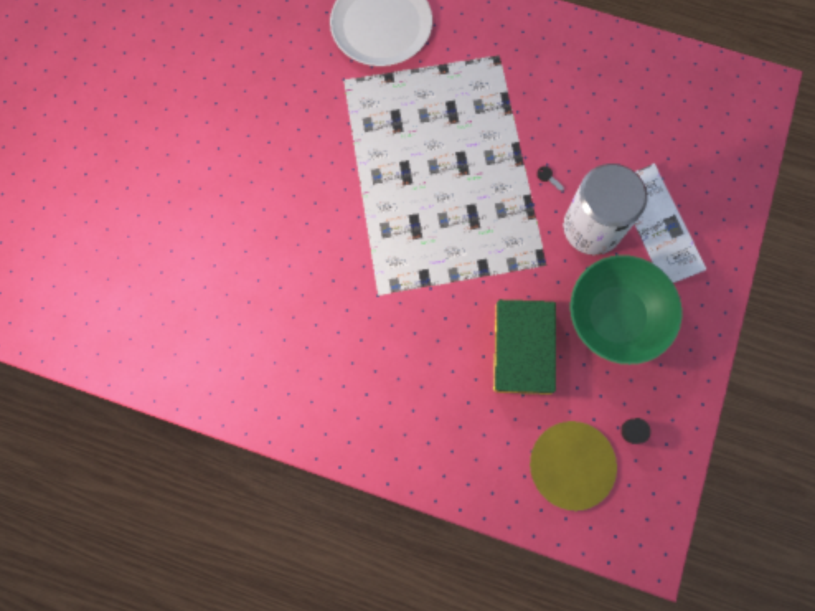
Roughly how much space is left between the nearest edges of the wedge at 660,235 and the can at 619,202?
0.015 m
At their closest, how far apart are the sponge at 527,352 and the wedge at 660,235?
0.138 m
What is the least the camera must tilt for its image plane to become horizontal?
13 deg
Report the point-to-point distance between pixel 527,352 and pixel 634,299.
0.153 m
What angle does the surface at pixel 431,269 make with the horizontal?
0 deg
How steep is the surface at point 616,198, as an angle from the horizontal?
0 deg
